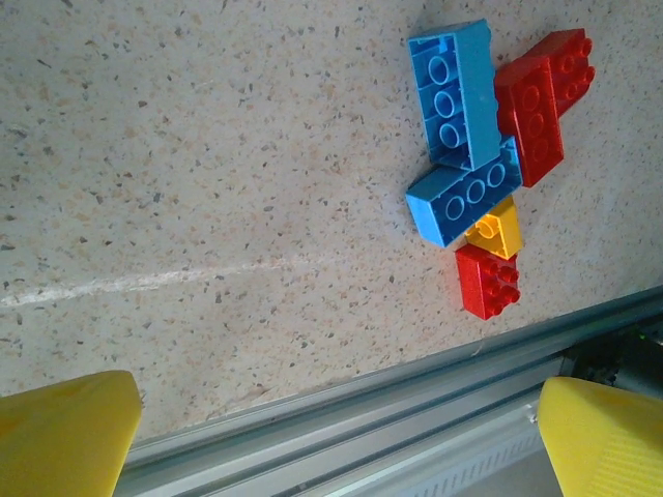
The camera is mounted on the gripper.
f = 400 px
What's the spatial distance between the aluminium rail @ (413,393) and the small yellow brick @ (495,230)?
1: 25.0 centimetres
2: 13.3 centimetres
2

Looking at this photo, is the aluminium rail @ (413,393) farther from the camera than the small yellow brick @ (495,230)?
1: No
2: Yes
2

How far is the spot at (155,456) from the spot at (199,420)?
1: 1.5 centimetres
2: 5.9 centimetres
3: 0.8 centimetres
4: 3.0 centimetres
4

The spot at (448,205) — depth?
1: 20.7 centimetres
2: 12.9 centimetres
1

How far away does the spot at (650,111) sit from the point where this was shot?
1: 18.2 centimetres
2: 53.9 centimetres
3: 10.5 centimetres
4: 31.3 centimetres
4

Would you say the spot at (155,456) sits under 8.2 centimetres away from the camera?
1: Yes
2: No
2

